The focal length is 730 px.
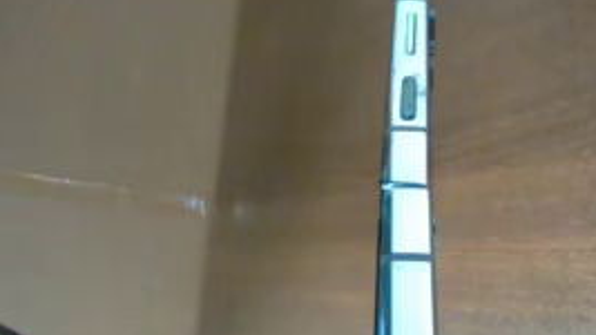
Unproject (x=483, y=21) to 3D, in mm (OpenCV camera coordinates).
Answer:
(140, -111, 540)

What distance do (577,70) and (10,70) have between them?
2.224ft

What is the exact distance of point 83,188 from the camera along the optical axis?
0.913m

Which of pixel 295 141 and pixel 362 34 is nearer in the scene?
pixel 362 34

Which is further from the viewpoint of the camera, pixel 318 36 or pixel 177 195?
pixel 177 195

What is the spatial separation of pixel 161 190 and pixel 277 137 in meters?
0.191

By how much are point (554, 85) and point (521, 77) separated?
3.6 cm

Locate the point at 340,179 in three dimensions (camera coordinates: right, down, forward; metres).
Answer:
(0.042, 0.012, 0.695)

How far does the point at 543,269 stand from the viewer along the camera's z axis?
435 mm

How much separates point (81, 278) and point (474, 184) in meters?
0.556

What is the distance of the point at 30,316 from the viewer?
2.887 feet

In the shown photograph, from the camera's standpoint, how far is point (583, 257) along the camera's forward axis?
407 millimetres

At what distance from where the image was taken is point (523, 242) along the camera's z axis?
45.6 centimetres

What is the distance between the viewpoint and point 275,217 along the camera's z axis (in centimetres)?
81.2

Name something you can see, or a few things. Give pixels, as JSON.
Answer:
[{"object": "phone", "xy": [409, 211]}]

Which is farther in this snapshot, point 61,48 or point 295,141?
point 61,48

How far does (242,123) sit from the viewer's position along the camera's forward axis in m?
0.960

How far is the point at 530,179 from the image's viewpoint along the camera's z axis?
1.510 ft
